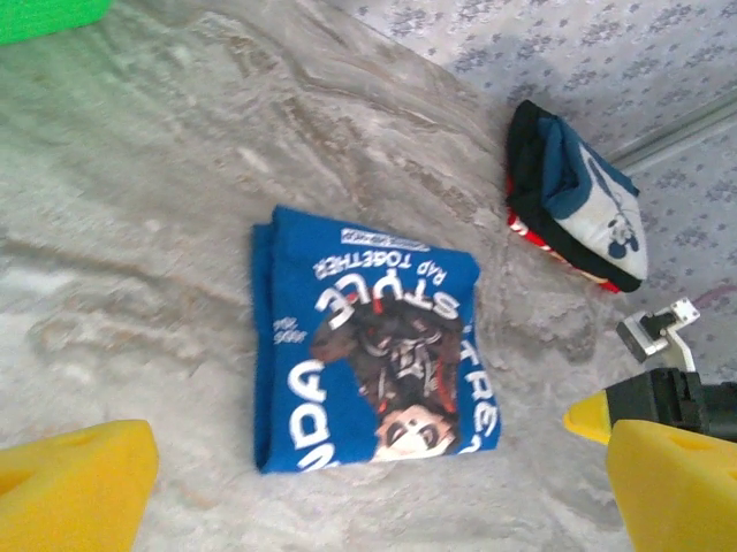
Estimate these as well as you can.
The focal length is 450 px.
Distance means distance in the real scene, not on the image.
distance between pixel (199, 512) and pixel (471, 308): 30.2 cm
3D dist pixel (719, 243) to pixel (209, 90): 80.1 cm
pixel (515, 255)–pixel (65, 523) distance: 59.3 cm
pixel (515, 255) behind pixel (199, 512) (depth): 31.2 cm
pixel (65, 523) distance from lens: 6.8 cm
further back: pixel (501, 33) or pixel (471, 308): Pixel (501, 33)
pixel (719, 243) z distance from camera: 73.9 cm
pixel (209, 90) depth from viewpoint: 40.4 cm
